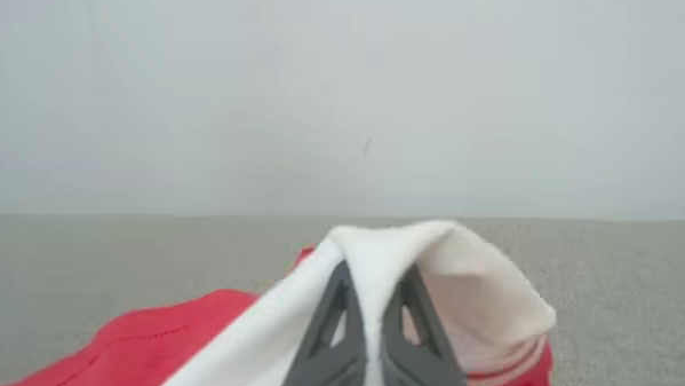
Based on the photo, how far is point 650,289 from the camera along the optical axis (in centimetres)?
29.1

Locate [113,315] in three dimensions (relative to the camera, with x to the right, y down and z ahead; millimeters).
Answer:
(-131, 71, 328)

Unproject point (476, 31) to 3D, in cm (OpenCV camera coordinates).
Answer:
(11.6, -13.8, 49.2)

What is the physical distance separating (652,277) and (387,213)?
31.1 centimetres

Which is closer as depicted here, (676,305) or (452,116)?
(676,305)

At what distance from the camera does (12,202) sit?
0.718 meters

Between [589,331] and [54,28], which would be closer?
[589,331]

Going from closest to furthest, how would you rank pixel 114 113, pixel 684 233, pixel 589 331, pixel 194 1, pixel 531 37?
pixel 589 331
pixel 684 233
pixel 531 37
pixel 194 1
pixel 114 113

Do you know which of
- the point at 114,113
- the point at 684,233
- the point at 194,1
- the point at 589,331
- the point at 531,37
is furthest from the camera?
the point at 114,113

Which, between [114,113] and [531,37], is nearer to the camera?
[531,37]

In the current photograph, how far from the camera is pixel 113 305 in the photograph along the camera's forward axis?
1.111ft

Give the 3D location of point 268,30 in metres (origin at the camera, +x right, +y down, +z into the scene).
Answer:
(-0.067, -0.148, 0.545)

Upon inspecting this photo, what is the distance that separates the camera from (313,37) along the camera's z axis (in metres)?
0.535

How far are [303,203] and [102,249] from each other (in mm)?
231

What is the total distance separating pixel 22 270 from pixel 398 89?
0.336m

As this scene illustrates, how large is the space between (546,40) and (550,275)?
24.8cm

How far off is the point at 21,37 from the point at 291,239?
1.362 feet

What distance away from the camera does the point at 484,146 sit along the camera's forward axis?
527 mm

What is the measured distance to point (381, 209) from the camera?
1.910 ft

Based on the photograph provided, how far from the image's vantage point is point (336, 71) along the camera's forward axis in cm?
54.1

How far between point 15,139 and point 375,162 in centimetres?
41.9

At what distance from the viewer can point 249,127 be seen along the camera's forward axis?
58.9 cm

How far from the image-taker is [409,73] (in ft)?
1.713
